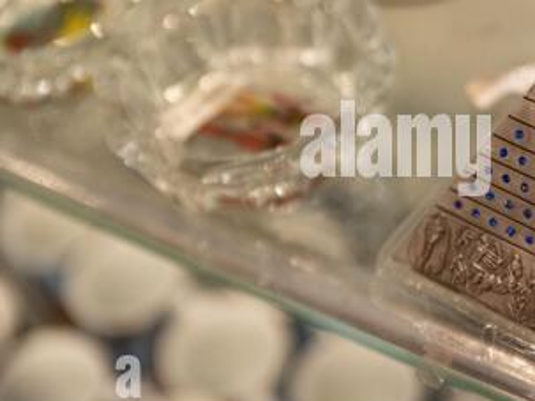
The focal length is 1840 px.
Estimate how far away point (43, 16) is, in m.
0.607
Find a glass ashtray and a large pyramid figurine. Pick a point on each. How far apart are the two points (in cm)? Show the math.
Glass ashtray: pixel (242, 85), depth ≈ 58.1 cm
Large pyramid figurine: pixel (530, 225), depth ≈ 46.7 cm
Offset across the image ≈ 9.2 cm
Depth offset = 58.1 - 46.7 = 11.4 cm
Total distance = sqrt(offset across the image^2 + depth offset^2) = sqrt(9.2^2 + 11.4^2) = 14.6 cm
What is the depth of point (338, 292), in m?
0.504
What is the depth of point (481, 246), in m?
0.480
